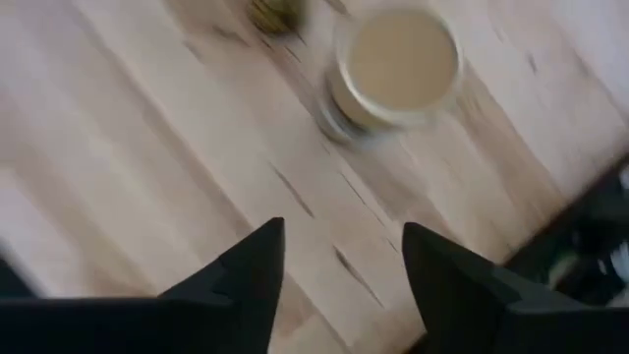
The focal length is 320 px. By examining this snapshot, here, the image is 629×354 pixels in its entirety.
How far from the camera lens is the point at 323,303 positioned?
248 mm

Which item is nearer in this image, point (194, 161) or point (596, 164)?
point (194, 161)

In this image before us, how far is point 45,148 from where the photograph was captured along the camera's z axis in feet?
0.742

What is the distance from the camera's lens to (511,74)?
27.1cm

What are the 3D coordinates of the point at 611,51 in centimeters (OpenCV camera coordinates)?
(26.4, -11.4, 28.3)

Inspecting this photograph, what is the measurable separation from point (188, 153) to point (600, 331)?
24.1 centimetres

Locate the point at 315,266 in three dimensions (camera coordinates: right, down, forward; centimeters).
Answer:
(0.0, 6.8, 24.8)

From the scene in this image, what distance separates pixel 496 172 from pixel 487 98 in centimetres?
6.3

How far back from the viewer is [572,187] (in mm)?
276

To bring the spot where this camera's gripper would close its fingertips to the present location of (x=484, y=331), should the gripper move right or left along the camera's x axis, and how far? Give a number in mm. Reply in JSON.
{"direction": "right", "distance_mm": 24}

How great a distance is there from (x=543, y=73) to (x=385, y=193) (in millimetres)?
176

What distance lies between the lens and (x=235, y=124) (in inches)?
9.55

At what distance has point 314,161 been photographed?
0.250m

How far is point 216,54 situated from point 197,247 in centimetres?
14.7

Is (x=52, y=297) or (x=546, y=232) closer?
(x=52, y=297)

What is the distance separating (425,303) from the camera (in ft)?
0.294

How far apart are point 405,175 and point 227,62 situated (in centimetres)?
16.5

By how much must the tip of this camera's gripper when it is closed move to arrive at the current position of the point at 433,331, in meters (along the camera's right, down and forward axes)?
(0.021, 0.022, -0.024)

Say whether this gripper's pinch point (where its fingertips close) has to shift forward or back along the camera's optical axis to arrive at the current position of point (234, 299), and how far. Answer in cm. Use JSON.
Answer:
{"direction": "back", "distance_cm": 5.1}

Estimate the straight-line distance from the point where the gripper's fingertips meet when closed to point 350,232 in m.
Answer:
0.146

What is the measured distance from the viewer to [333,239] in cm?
25.0

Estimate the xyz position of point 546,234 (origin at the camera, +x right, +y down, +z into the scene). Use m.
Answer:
(0.192, 0.046, 0.262)

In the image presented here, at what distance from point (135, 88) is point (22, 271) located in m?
0.152

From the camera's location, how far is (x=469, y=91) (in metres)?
0.266

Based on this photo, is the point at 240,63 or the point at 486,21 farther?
the point at 486,21
